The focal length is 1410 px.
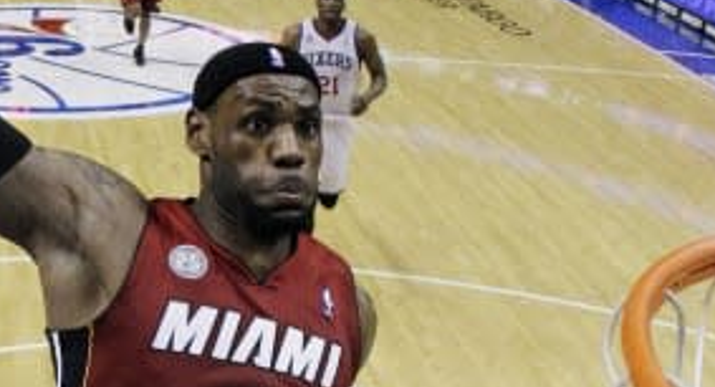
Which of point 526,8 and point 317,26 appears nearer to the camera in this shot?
point 317,26

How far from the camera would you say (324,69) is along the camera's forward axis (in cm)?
832

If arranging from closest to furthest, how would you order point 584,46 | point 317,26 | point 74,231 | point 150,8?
1. point 74,231
2. point 317,26
3. point 150,8
4. point 584,46

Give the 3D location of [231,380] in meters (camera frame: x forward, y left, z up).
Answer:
(2.31, 0.21, -0.30)

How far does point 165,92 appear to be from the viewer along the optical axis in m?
12.2

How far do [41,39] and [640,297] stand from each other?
1150cm

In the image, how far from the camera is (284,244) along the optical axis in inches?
97.8

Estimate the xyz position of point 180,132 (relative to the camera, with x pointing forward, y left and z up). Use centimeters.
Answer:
(1115, 139, 48)

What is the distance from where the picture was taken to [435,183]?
10.5 metres

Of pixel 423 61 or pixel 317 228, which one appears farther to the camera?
pixel 423 61

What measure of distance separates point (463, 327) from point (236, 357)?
578 cm

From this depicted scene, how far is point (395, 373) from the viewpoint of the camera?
7.38 meters

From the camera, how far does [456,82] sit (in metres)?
13.3

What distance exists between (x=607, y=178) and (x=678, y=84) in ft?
11.6

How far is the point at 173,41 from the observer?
14026mm

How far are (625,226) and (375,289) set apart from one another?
229 centimetres

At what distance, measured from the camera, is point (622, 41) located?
15.7 meters

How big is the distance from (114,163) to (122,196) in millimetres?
8122

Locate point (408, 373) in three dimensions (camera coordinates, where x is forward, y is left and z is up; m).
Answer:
(7.39, -0.27, -0.94)

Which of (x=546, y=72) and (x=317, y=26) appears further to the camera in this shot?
(x=546, y=72)

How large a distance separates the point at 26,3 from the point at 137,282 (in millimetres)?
13747

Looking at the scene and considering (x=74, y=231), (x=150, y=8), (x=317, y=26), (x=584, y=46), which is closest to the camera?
(x=74, y=231)

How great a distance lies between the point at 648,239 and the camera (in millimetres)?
9628
